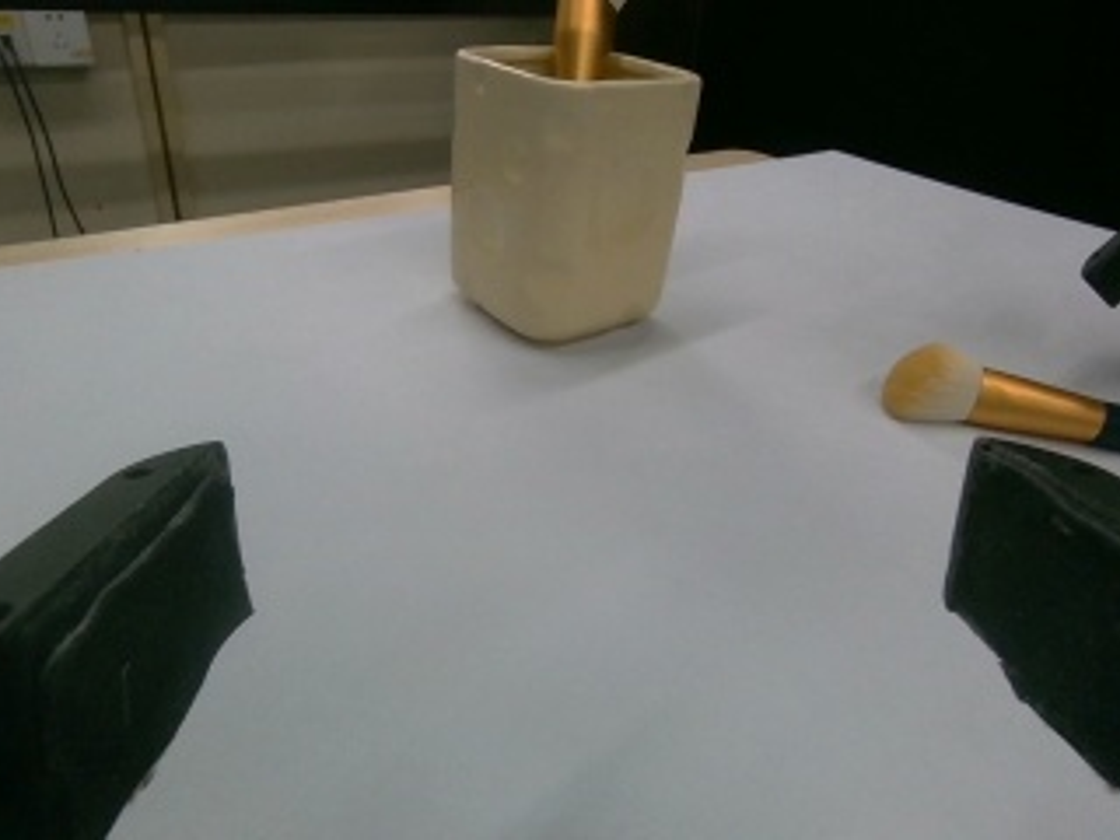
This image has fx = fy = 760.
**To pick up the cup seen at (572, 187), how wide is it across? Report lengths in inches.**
About 3.8 in.

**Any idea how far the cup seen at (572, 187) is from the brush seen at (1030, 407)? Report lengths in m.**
About 0.194 m.

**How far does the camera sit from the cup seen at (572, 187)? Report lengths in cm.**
About 28.5 cm.

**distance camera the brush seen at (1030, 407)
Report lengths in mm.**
About 287 mm.

